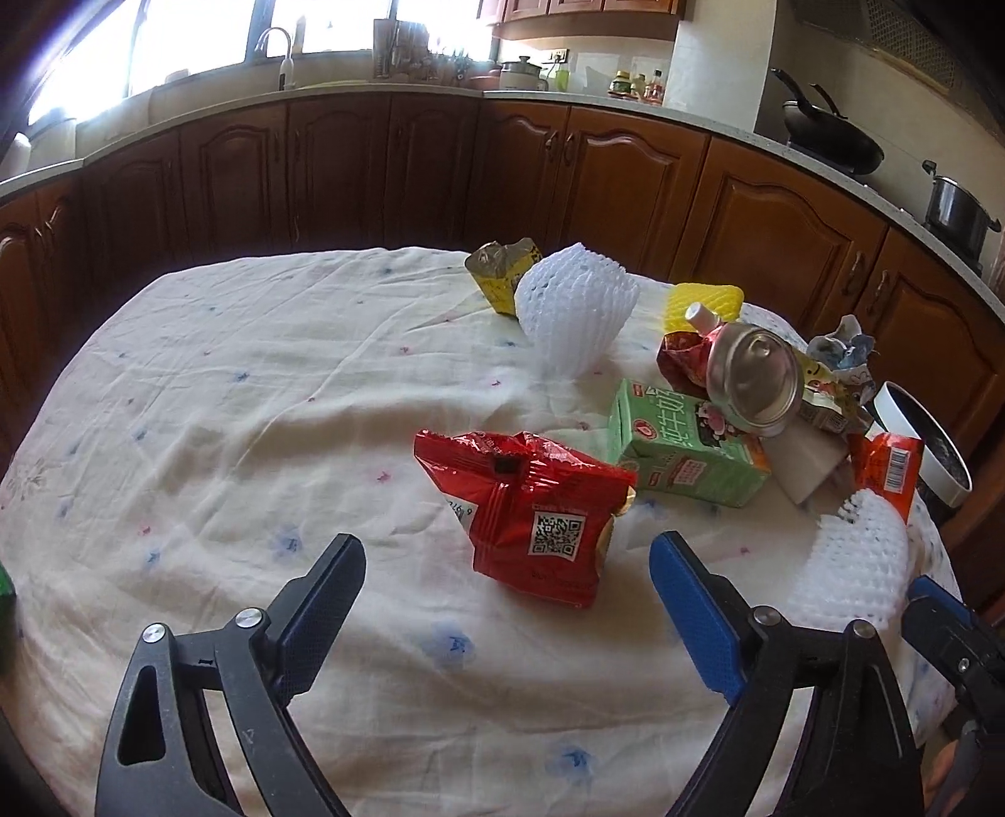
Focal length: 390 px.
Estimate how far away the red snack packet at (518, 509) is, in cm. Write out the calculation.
Actual span ≈ 6.5 cm
Opposite edges: (427, 475), (608, 544)
Span in pixels = √((608 − 427)² + (544 − 475)²) = 194 px
Depth = focal length × actual span / span in pixels = 390 × 6.5 / 194 = 13.1 cm
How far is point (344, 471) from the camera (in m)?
0.176
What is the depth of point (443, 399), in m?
0.221
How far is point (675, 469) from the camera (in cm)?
18.5
